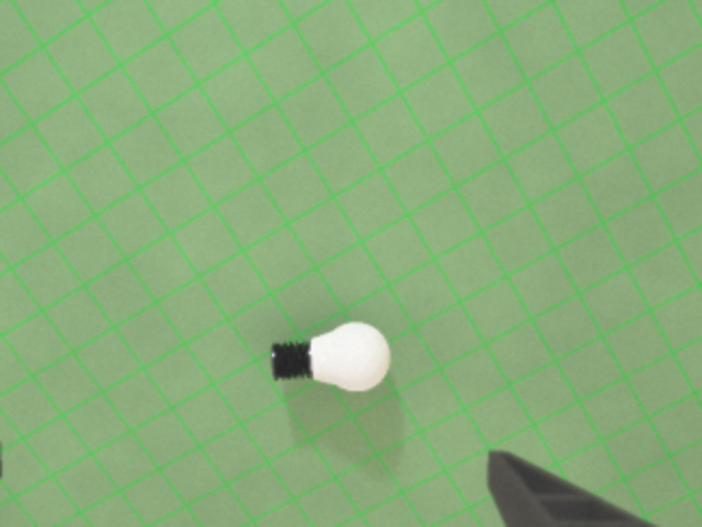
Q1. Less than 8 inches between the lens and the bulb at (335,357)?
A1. No

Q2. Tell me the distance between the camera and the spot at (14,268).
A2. 10.2 inches

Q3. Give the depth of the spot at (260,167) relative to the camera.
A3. 9.8 inches

